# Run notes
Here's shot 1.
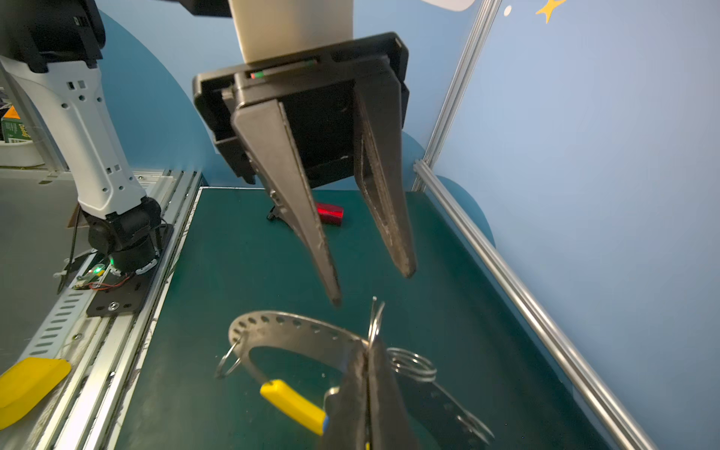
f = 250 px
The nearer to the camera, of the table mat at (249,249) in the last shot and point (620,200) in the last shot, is point (620,200) in the last shot.
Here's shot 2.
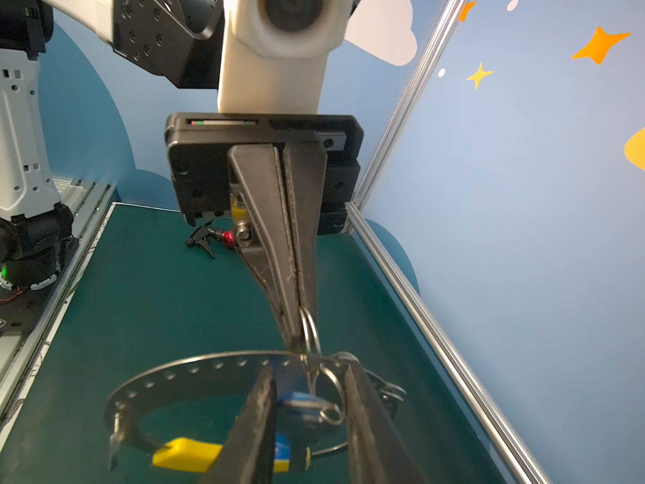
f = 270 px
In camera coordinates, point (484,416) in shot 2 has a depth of 20.2 inches.
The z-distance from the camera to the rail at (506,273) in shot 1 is 22.2 inches.
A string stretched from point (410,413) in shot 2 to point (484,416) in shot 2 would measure 4.8 inches.
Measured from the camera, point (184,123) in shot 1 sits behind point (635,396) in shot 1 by 9.9 inches.
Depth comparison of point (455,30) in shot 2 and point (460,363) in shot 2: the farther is point (455,30) in shot 2.
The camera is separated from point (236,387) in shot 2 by 4.2 inches.
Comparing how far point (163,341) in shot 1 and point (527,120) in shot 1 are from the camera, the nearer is point (163,341) in shot 1.
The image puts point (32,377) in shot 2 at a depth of 13.7 inches.
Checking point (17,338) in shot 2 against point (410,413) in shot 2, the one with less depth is point (17,338) in shot 2.
